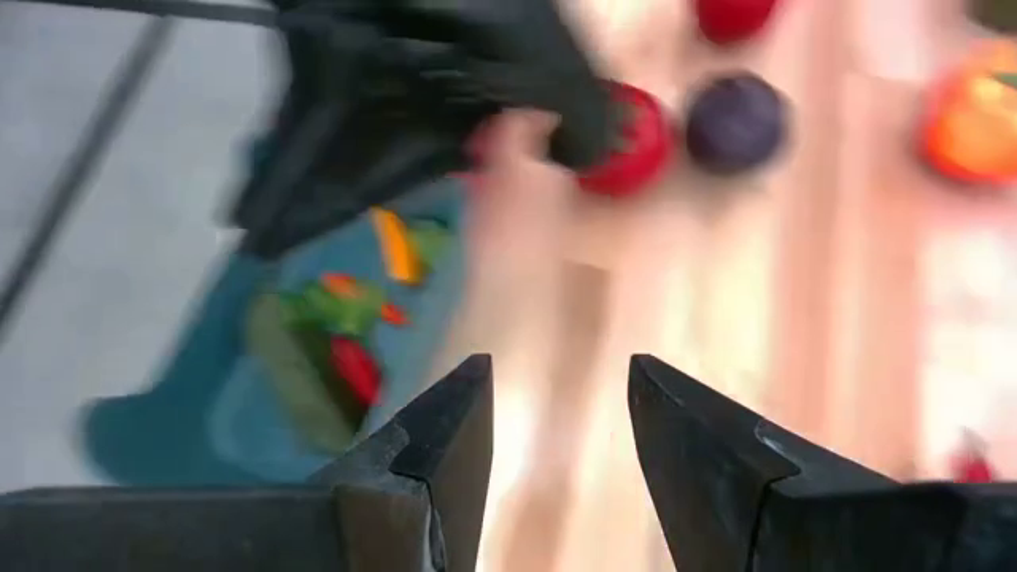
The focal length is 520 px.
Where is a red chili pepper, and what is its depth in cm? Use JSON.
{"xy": [355, 364], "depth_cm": 30.1}
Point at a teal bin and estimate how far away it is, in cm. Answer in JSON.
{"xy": [199, 431], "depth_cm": 29.7}
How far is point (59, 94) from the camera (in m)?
1.543
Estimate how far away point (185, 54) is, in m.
1.549
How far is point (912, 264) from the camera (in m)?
0.301
